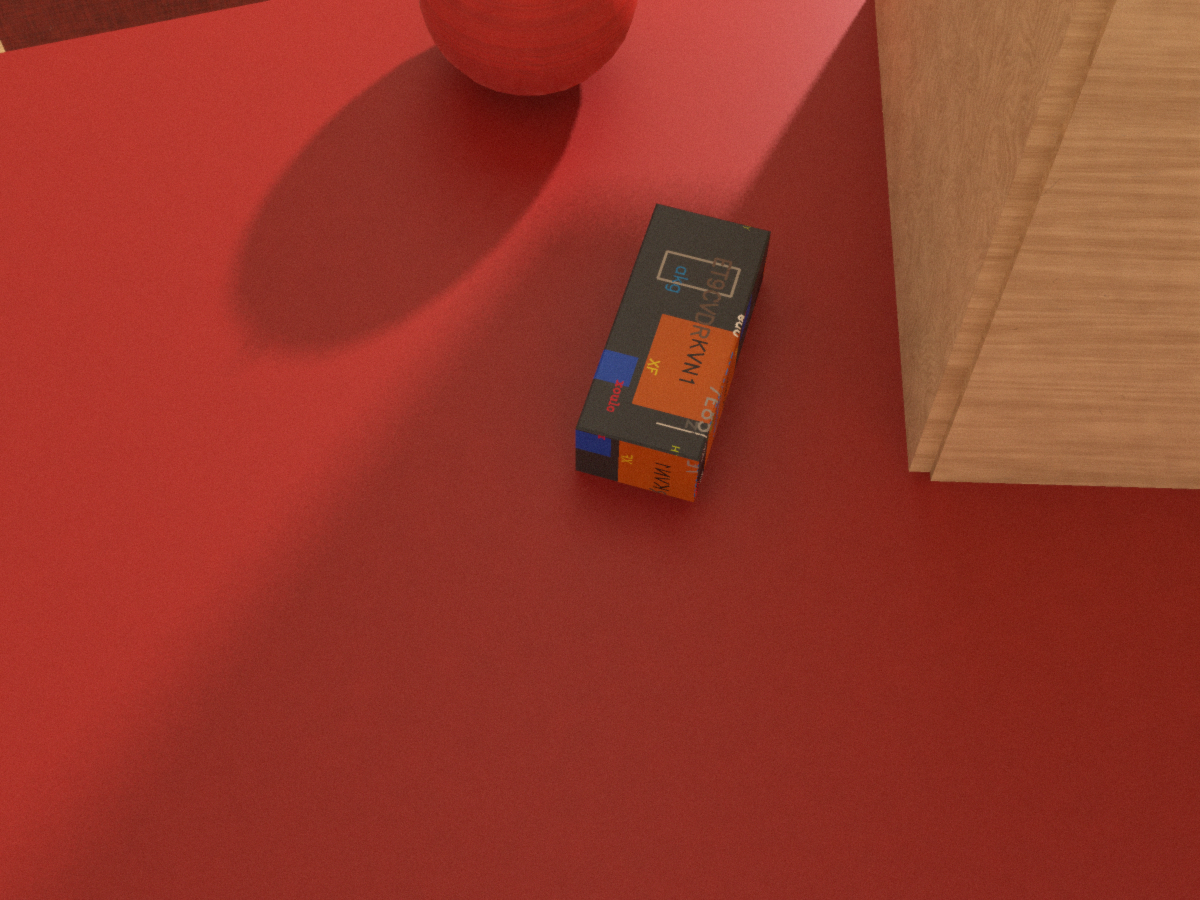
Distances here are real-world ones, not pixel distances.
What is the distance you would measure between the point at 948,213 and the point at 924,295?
4.2 cm

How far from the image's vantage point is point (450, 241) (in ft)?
2.011

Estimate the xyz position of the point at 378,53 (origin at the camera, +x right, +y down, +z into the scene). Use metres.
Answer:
(-0.088, -0.158, 0.658)

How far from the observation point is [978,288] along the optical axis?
0.472 m

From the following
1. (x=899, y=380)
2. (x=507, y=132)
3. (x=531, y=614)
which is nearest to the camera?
(x=531, y=614)

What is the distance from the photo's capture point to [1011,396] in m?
0.516

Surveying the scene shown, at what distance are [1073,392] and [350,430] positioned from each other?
24.1 cm

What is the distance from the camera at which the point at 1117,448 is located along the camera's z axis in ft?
1.780

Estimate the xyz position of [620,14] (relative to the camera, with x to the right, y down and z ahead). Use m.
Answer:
(0.008, -0.160, 0.609)

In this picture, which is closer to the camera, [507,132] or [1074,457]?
[1074,457]

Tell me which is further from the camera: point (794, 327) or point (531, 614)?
point (794, 327)

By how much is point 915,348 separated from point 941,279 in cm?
4.5

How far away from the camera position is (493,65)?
607mm

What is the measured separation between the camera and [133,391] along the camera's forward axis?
0.580 m

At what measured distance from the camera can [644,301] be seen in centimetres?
56.5

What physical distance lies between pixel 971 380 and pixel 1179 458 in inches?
3.53

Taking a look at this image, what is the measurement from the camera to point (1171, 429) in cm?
53.1

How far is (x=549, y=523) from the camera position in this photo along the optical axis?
0.556 meters

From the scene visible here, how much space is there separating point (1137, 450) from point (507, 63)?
26.1 centimetres

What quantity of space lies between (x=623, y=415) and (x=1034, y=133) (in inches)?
6.96

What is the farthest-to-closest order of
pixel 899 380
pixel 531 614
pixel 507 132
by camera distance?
1. pixel 507 132
2. pixel 899 380
3. pixel 531 614

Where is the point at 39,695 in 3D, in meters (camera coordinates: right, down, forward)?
(-0.178, 0.078, 0.524)
